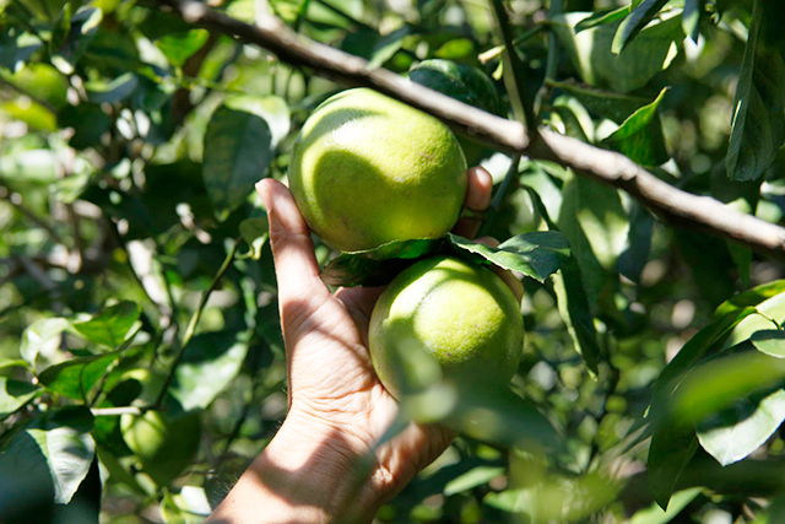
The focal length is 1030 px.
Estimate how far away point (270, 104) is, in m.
0.636
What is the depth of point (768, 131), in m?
0.445
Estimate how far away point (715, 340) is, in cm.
47.8
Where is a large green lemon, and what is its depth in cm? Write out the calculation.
Location: (375, 172)
Edges: (292, 155), (465, 192)
Size in the image = sqrt((465 - 292)**2 + (192 - 155)**2) = 177 px
Real size ~ 8.7 cm
Depth = focal length * real size / size in the image = 1030 * 8.7 / 177 = 50.6 cm
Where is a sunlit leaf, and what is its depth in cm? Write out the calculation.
Location: (523, 252)
Edges: (450, 242), (568, 255)
Size in the image = sqrt((568 - 450)**2 + (255 - 242)**2) = 119 px
Real size ~ 5.2 cm
Depth = focal length * real size / size in the image = 1030 * 5.2 / 119 = 45.0 cm
